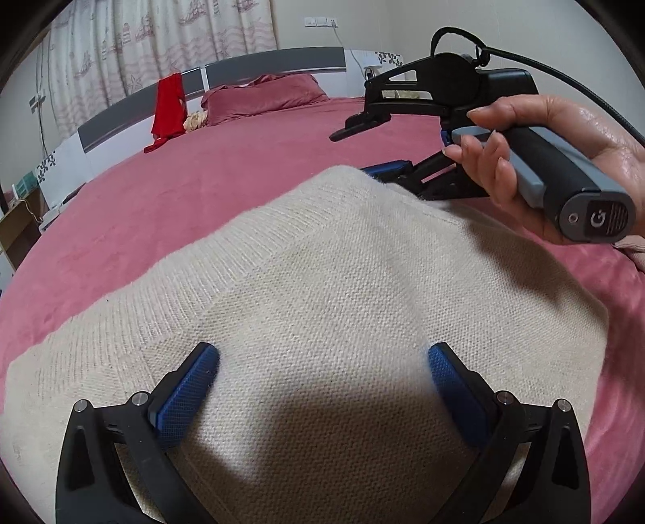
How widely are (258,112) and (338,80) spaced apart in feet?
2.243

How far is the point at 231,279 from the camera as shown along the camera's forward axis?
13.5 centimetres

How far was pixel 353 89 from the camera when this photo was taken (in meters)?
1.351

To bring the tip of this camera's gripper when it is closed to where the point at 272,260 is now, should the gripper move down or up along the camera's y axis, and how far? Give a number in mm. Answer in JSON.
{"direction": "up", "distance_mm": 42}

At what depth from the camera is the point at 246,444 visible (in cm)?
7.3

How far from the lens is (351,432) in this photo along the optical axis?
0.249 ft

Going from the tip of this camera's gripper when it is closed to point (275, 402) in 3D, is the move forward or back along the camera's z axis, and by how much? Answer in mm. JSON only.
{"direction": "back", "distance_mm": 44}

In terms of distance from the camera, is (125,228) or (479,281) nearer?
(479,281)

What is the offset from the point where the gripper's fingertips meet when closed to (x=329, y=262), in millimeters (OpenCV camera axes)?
(5, -40, 6)

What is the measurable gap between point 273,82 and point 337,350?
4.955 feet

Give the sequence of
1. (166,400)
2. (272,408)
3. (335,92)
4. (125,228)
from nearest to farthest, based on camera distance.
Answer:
(166,400) < (272,408) < (125,228) < (335,92)

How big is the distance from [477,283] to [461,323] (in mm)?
31

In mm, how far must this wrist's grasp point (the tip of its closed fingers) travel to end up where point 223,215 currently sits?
146

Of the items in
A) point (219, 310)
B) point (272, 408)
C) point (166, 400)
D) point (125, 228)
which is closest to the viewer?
point (166, 400)

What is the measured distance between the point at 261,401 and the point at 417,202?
17.2cm

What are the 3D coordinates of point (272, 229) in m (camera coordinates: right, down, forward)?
(-0.033, -0.028, 0.163)

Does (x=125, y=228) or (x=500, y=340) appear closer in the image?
(x=500, y=340)

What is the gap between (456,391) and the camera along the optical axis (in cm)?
7.1

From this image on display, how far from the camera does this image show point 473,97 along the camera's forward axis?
11.5 centimetres

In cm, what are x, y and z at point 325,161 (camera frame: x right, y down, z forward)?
(0.5, -13.6, 28.1)

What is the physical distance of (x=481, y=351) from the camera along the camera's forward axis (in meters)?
0.093

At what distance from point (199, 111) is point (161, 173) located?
0.990m

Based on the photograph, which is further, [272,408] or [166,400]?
[272,408]

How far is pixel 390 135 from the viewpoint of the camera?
37.3 cm

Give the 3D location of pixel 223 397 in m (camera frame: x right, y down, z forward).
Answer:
(-0.041, 0.052, 0.088)

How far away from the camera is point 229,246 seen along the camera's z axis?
0.513 ft

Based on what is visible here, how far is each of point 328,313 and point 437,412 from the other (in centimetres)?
6.6
